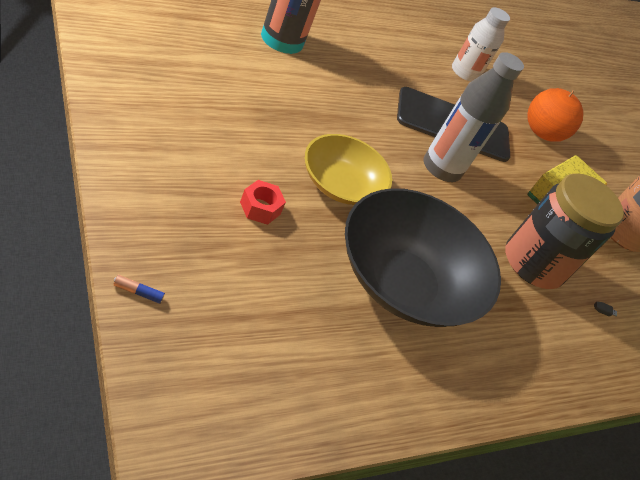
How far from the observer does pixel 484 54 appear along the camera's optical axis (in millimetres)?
988

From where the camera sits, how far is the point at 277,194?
0.72m

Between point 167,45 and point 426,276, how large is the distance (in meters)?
0.42

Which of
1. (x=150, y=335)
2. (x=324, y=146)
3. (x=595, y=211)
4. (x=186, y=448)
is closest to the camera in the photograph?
(x=186, y=448)

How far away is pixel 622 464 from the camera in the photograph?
1.49 metres

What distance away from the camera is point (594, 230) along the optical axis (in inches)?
28.25

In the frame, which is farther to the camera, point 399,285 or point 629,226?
point 629,226

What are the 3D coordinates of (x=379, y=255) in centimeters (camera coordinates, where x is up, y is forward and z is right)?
(-1.6, 74.0, 6.3)

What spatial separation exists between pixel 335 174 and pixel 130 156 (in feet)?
0.74

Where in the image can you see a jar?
[564, 231]

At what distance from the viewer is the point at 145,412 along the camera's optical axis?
55.6cm

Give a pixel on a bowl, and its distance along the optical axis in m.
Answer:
(421, 258), 0.758 m

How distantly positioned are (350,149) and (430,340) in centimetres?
24.7

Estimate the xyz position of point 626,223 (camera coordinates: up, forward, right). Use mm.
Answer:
(20, 869, 380)

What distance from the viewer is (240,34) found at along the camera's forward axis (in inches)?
35.86

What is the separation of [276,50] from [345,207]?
267 millimetres

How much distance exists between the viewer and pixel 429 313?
0.71 meters

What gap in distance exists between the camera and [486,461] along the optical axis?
4.555ft

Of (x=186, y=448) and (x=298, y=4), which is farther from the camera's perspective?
(x=298, y=4)
